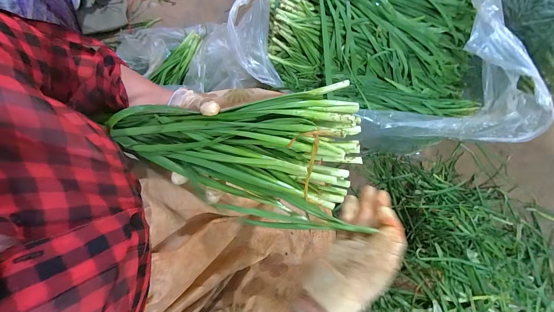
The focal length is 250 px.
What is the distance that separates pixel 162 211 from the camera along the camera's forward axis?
0.31 m

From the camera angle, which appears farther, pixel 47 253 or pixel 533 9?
pixel 533 9

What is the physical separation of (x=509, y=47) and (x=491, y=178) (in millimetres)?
649

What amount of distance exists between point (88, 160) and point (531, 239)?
1.30 metres

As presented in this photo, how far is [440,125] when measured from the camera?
50.9cm

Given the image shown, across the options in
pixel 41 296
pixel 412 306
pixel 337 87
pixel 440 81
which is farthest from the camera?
pixel 440 81

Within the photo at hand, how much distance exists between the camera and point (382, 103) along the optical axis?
0.53 metres

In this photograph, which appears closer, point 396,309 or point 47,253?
point 47,253

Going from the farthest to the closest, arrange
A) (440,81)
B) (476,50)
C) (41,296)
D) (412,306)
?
(440,81), (412,306), (476,50), (41,296)

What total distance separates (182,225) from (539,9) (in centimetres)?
80.7

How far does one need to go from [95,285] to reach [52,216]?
6.4cm

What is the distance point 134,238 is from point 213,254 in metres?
0.16

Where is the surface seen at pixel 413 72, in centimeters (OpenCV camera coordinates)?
(31.3, -19.0, 57.8)

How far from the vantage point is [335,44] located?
51.0 centimetres

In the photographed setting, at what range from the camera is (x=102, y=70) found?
1.081ft

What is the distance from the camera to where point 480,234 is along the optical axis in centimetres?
81.1

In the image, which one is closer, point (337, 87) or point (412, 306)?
point (337, 87)

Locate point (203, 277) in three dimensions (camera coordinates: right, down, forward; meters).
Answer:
(-0.111, 0.183, 0.379)

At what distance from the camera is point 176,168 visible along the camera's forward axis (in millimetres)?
297

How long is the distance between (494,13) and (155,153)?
69.4 cm

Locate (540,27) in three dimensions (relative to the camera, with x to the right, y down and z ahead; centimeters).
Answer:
(54.0, -26.2, 51.5)

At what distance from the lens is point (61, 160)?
0.646ft

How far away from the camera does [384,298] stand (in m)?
0.57
